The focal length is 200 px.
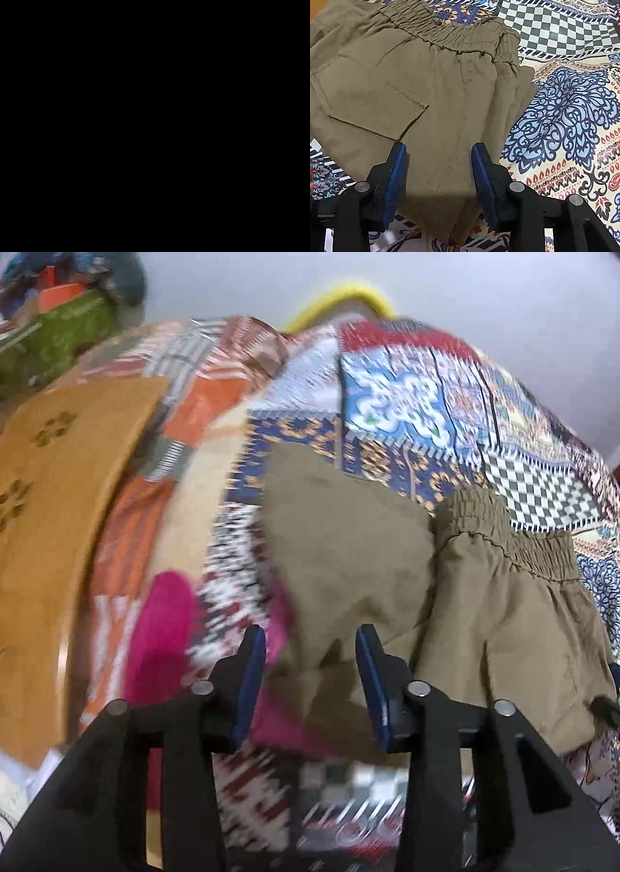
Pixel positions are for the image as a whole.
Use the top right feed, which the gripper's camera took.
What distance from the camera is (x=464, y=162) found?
5.01 inches

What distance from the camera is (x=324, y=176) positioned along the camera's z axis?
147mm

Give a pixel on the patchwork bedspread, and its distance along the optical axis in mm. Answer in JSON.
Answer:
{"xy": [590, 92], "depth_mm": 147}

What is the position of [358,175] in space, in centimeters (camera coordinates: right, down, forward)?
(-7.4, 3.7, 12.6)

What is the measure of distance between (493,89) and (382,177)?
0.353 ft

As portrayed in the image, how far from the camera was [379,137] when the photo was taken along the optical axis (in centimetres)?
13.5

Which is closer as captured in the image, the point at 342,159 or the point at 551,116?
the point at 342,159

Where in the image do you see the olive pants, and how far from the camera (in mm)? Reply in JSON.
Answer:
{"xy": [416, 86], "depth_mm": 156}

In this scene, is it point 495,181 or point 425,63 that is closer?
point 495,181

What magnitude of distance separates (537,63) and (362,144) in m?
0.227

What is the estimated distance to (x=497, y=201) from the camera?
78 mm

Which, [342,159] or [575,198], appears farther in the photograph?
[342,159]

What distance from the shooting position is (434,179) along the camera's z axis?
121 millimetres

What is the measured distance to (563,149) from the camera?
0.429ft

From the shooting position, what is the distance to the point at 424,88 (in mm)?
156

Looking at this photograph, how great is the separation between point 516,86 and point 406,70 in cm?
9.7

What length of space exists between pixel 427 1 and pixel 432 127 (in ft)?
0.862

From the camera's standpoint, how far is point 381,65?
0.159 meters

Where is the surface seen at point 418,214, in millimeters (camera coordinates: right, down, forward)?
(-27, 56, 116)
